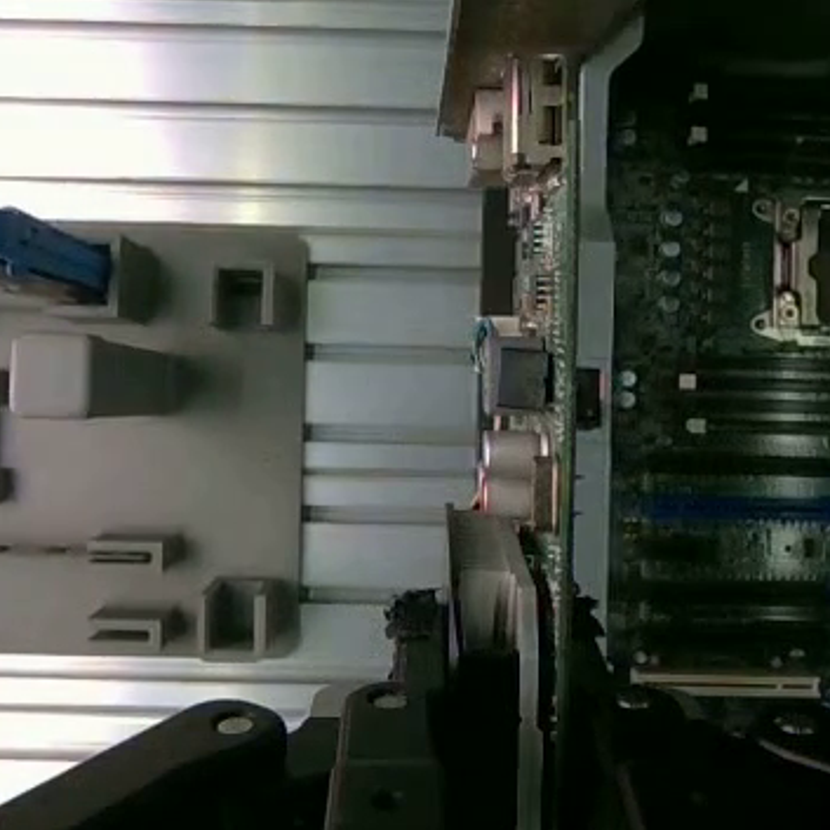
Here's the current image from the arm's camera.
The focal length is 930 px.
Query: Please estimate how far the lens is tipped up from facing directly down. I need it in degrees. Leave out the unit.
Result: 2
